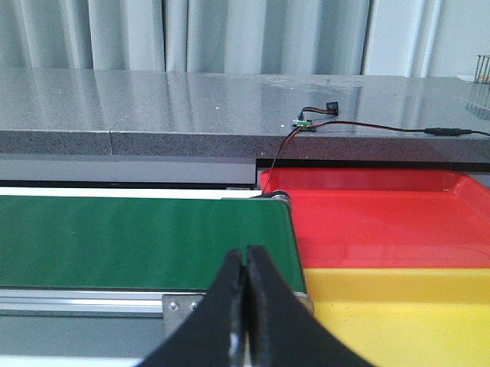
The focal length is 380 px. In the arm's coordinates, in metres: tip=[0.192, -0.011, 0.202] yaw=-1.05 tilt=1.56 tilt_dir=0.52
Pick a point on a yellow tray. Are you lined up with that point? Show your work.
Yellow tray: pixel (406, 306)
Going straight down, the gripper lands: below the image
Offset right in the image ≈ 0.151 m
Offset up in the image ≈ 0.198 m
Image right, in the arm's axes = (cos(yaw), sin(yaw)) = (cos(-1.05), sin(-1.05)) = (0.498, -0.867)
Image up, in the arm's axes = (-sin(yaw), cos(yaw)) = (0.867, 0.498)
Move = offset right × image right + offset up × image up = 0.151 × (0.498, -0.867) + 0.198 × (0.867, 0.498) = (0.247, -0.032) m
Target = tip + move = (0.192, -0.011) + (0.247, -0.032) = (0.439, -0.043) m
Distance to move = √(0.247² + (-0.032)²) = 0.249 m
Lined up (within 0.02 m)? 0.249 ≥ 0.02, so no
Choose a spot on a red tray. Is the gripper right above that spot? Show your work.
Red tray: pixel (382, 222)
Going straight down, the gripper lands: below the image
Offset right in the image ≈ 0.184 m
Offset up in the image ≈ 0.363 m
Image right, in the arm's axes = (cos(yaw), sin(yaw)) = (cos(-1.05), sin(-1.05)) = (0.498, -0.867)
Image up, in the arm's axes = (-sin(yaw), cos(yaw)) = (0.867, 0.498)
Move = offset right × image right + offset up × image up = 0.184 × (0.498, -0.867) + 0.363 × (0.867, 0.498) = (0.406, 0.021) m
Target = tip + move = (0.192, -0.011) + (0.406, 0.021) = (0.598, 0.010) m
Distance to move = √(0.406² + 0.021²) = 0.407 m
Lined up (within 0.02 m)? 0.407 ≥ 0.02, so no
